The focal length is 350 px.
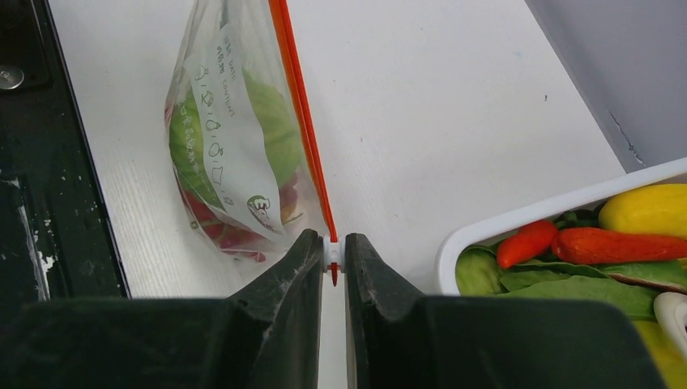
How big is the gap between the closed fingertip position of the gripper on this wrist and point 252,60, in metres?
0.105

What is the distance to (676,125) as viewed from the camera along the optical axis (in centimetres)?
50.7

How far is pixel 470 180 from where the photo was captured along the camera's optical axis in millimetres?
478

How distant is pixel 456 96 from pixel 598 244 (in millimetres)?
274

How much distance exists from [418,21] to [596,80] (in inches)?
12.70

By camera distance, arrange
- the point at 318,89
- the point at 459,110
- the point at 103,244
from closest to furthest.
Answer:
1. the point at 103,244
2. the point at 318,89
3. the point at 459,110

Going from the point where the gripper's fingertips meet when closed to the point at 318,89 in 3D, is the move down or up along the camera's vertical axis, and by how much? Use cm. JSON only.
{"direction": "up", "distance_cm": 15.6}

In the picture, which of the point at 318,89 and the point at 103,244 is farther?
the point at 318,89

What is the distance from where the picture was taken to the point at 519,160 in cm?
50.7

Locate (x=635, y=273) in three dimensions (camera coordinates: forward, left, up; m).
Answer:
(0.349, -0.298, -0.081)

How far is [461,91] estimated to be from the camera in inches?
20.38

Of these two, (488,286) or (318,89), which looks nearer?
(488,286)

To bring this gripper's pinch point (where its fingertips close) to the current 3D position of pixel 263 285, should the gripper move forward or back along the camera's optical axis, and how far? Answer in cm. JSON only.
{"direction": "back", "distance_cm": 6.5}

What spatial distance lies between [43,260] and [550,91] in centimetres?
70.6

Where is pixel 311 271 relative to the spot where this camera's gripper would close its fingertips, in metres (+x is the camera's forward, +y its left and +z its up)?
(-0.050, 0.006, -0.004)

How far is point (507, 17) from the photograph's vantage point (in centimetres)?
58.3

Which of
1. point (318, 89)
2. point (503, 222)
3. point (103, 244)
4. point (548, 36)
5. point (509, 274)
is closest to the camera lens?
point (503, 222)

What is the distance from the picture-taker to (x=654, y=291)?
358 mm

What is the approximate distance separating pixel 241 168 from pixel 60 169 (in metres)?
0.293

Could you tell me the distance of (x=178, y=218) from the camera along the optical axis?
0.382 m

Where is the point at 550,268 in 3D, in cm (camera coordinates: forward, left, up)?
(34.3, -20.7, -7.5)

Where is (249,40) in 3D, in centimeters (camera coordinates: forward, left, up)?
(18.5, 4.9, 8.1)

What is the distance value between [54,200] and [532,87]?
0.657 m

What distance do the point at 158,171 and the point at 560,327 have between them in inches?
16.76

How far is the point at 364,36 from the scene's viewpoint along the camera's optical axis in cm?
50.6

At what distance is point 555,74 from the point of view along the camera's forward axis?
22.51 inches

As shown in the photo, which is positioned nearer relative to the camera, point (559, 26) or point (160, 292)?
point (160, 292)
